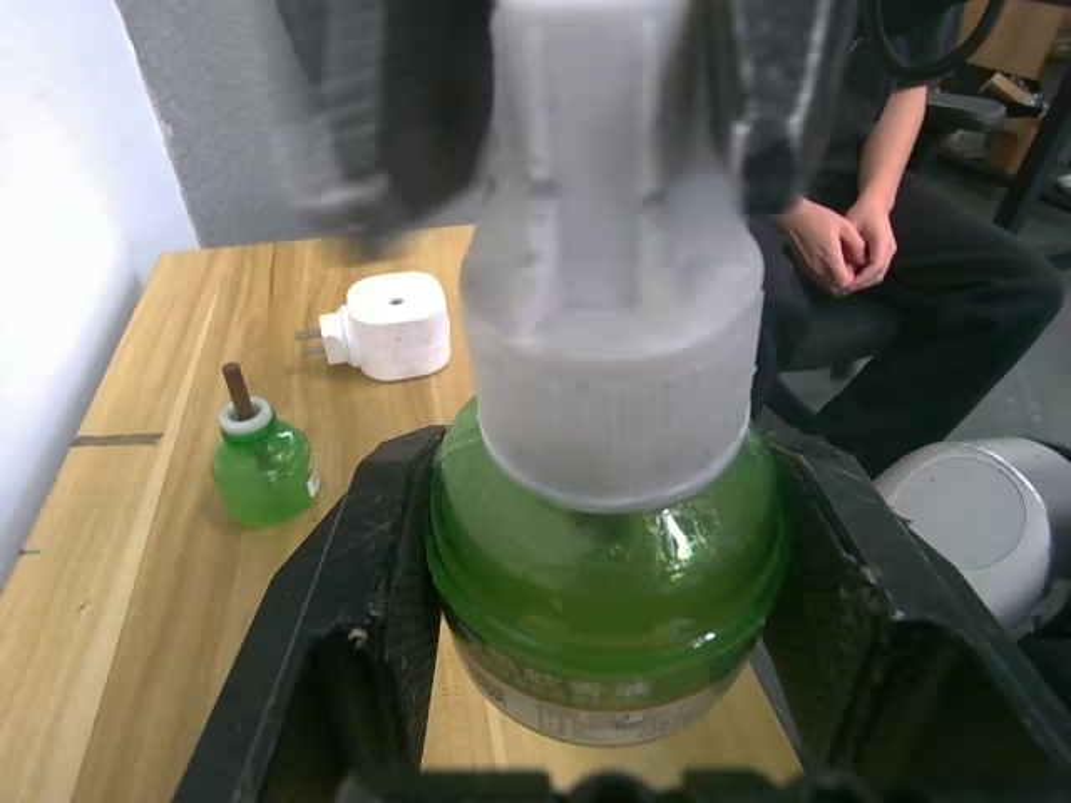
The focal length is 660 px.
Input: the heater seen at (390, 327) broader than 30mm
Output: yes
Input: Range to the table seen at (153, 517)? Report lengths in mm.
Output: 303mm
